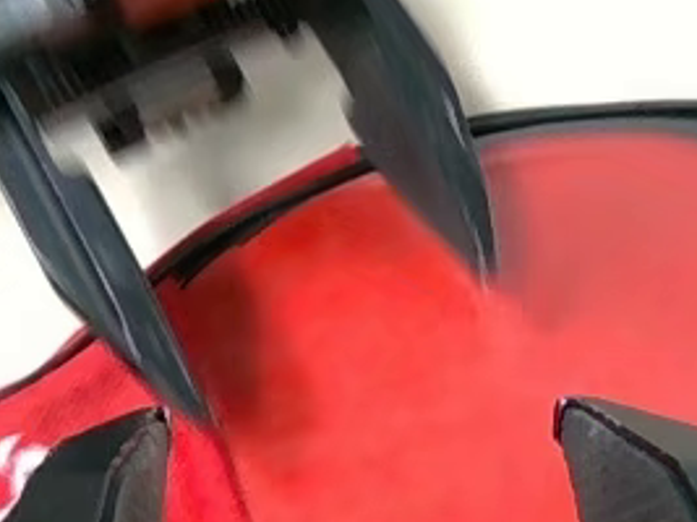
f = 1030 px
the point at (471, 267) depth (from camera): 20.7 centimetres
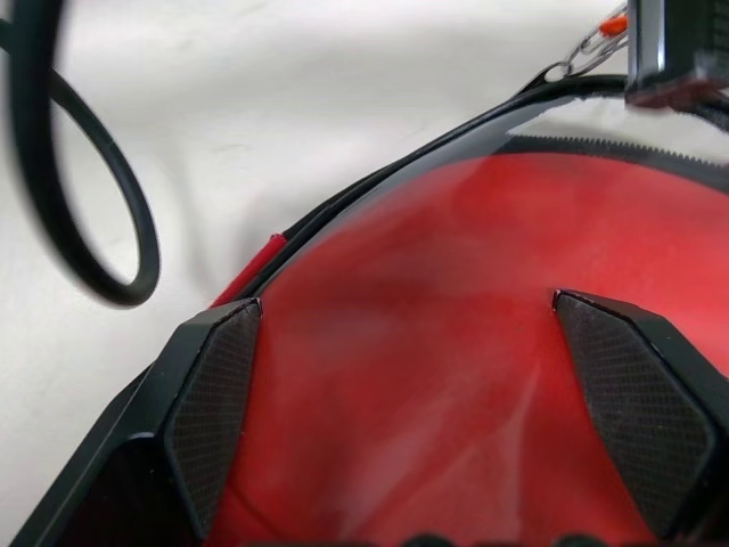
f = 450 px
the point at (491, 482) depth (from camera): 8.3 centimetres
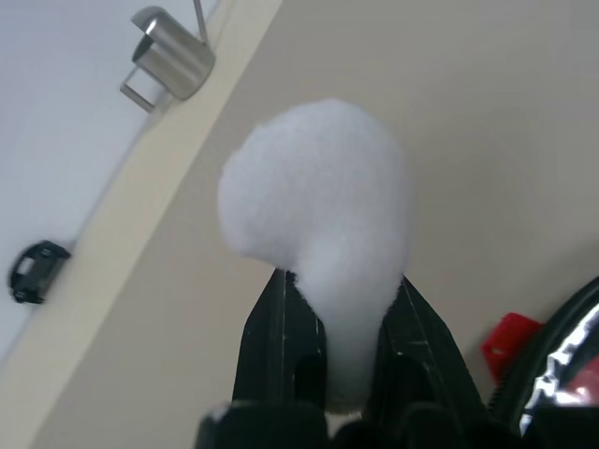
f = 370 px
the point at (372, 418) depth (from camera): 6.6 centimetres
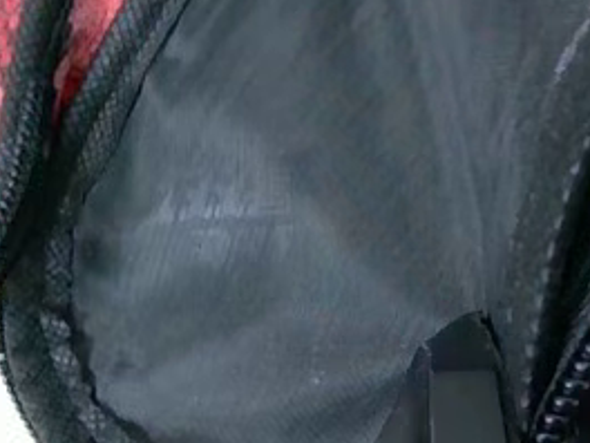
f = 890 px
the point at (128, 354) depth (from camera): 13.4 centimetres
